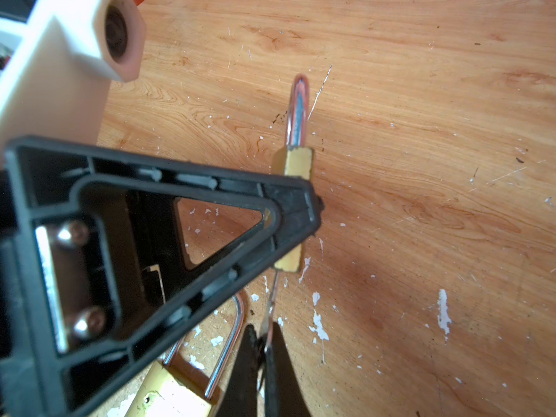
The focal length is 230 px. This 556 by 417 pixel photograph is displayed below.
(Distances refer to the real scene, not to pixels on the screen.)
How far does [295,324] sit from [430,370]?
0.093 metres

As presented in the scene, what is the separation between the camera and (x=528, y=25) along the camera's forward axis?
0.983 ft

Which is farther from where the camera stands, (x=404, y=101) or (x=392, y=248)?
(x=404, y=101)

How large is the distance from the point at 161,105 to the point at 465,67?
1.326 ft

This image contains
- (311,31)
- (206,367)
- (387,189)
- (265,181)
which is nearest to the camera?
(265,181)

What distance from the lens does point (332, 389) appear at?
0.171m

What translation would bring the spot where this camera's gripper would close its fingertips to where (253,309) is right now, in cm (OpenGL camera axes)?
(-1.3, -3.3, -10.4)

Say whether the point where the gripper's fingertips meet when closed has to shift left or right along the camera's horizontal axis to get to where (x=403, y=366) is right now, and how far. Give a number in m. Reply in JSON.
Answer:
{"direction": "right", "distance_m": 0.094}

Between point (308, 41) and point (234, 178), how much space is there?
377 mm

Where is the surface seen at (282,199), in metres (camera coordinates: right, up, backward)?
(0.001, 0.003, -0.074)

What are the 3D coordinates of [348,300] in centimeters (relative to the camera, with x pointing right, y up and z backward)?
(5.5, -6.9, -19.4)

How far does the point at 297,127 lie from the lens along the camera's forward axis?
0.269 ft

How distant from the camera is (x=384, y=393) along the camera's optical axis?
16.7cm

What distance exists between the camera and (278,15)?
40.7 cm

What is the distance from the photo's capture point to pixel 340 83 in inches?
12.05

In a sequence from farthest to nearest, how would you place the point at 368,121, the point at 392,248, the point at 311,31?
the point at 311,31
the point at 368,121
the point at 392,248

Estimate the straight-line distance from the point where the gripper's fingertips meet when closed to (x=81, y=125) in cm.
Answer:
11.3

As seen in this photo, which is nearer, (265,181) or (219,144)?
(265,181)

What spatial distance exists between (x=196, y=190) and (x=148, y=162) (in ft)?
0.048

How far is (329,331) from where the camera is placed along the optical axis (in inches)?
7.33

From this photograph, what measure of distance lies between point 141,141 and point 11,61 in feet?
0.886

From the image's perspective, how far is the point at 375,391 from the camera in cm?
16.8

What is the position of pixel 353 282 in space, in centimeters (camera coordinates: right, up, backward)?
(6.1, -5.7, -20.0)

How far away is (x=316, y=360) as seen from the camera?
179 millimetres

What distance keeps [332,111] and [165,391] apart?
0.303 metres

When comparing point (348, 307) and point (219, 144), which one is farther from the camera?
point (219, 144)

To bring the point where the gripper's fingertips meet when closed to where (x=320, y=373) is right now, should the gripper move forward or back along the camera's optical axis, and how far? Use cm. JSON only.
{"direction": "forward", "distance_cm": 8.0}
